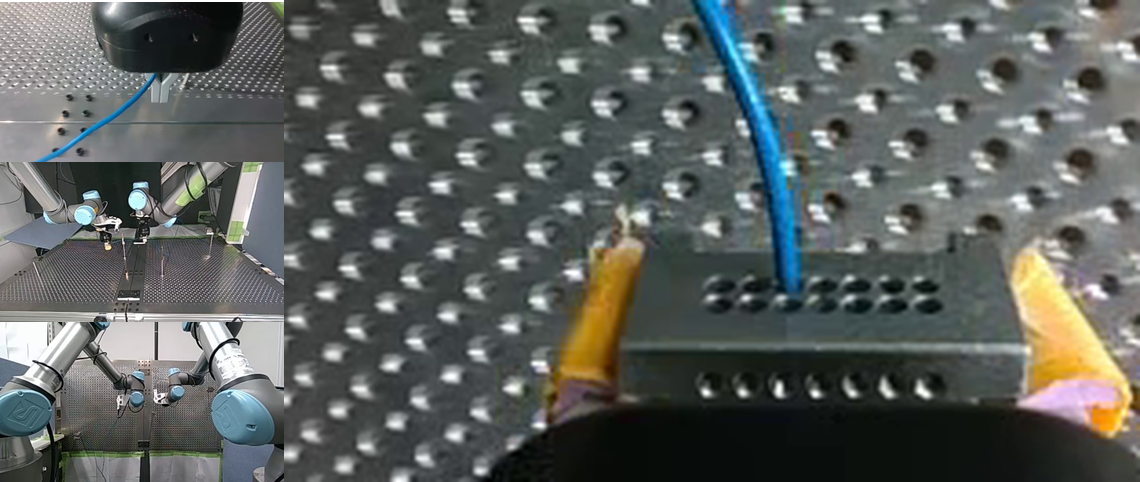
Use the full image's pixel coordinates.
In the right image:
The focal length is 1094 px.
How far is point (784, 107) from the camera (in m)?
0.276
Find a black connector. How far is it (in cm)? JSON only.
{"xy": [824, 330], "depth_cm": 10.8}
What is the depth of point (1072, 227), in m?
0.270
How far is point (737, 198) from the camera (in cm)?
28.7
